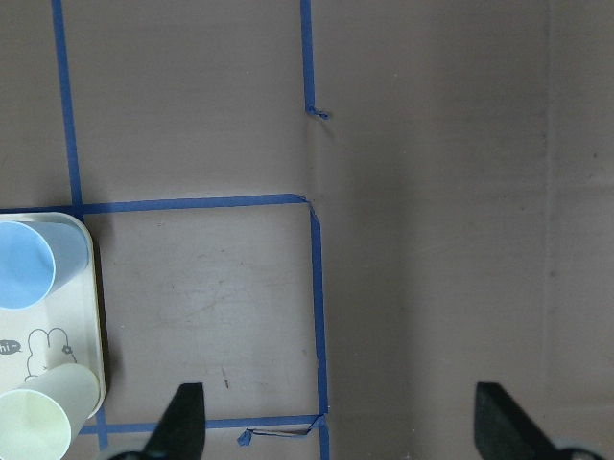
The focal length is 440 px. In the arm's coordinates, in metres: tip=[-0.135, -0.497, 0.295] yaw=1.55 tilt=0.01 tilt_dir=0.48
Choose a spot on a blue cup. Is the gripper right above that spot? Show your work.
Blue cup: at (29, 269)
Spot straight below the gripper: (320, 254)
Error right in the picture ≈ -0.292 m
Error up in the picture ≈ -0.010 m
Picture right, in the arm's axes = (cos(yaw), sin(yaw)) = (cos(1.55), sin(1.55)) = (0.021, 1.000)
Picture up, in the arm's axes = (-sin(yaw), cos(yaw)) = (-1.000, 0.021)
Move = error right × picture right + error up × picture up = -0.292 × (0.021, 1.000) + (-0.010) × (-1.000, 0.021) = (0.004, -0.292) m
New position = tip + move = (-0.135, -0.497) + (0.004, -0.292) = (-0.131, -0.789) m
Distance to move = √(0.004² + (-0.292)²) = 0.292 m
Lined up (within 0.02 m)? 0.292 ≥ 0.02, so no
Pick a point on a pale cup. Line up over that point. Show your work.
Pale cup: at (43, 425)
Spot straight below the gripper: (320, 254)
Error right in the picture ≈ -0.279 m
Error up in the picture ≈ -0.166 m
Picture right, in the arm's axes = (cos(yaw), sin(yaw)) = (cos(1.55), sin(1.55)) = (0.021, 1.000)
Picture up, in the arm's axes = (-sin(yaw), cos(yaw)) = (-1.000, 0.021)
Move = error right × picture right + error up × picture up = -0.279 × (0.021, 1.000) + (-0.166) × (-1.000, 0.021) = (0.160, -0.282) m
New position = tip + move = (-0.135, -0.497) + (0.160, -0.282) = (0.025, -0.779) m
Distance to move = √(0.160² + (-0.282)²) = 0.324 m
Lined up before the move (within 0.02 m)? 0.324 ≥ 0.02, so no
